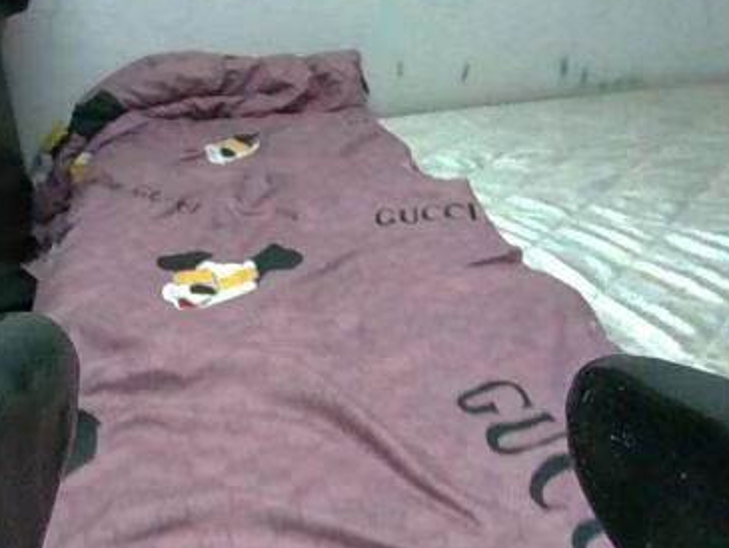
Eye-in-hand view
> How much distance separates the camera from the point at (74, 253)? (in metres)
Approx. 0.812 m.
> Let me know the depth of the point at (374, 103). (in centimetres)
Approx. 147.9 cm.
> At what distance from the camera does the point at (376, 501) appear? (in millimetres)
Approx. 395 mm.
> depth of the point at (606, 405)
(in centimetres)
Approx. 9.6 cm.
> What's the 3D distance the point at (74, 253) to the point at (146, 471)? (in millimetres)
Approx. 445 mm.
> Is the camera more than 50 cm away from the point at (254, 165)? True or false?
True.
